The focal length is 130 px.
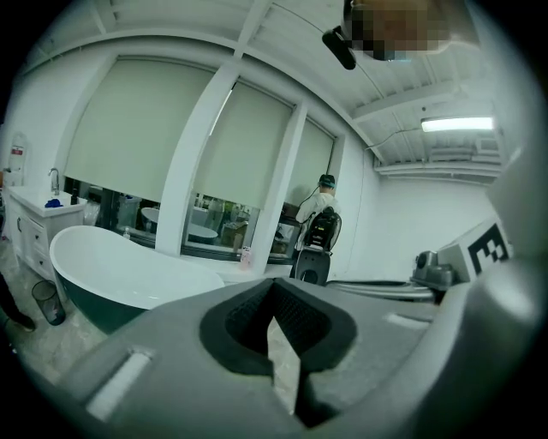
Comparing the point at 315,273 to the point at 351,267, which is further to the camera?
the point at 351,267

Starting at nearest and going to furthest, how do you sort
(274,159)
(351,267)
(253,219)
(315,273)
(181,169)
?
(181,169), (315,273), (274,159), (253,219), (351,267)

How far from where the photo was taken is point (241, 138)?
48.63 inches

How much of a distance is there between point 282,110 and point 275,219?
4.546ft

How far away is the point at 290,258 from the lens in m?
1.882

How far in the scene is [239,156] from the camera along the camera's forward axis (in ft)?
4.137

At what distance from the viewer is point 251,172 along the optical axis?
134.0cm

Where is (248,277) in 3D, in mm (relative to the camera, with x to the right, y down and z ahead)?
(-261, 611, 1246)

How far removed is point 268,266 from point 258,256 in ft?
1.019

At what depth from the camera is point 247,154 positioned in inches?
50.85

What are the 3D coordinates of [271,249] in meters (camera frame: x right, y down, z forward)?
(-0.032, 0.445, 1.763)

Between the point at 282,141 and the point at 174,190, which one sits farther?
the point at 282,141

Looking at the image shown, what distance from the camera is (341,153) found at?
1.640 metres

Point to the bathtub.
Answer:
(128, 270)

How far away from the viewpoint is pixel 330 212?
1.075m

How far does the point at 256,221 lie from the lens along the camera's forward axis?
166.2 centimetres

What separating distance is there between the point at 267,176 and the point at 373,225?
2247 millimetres

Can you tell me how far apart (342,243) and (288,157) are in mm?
1456
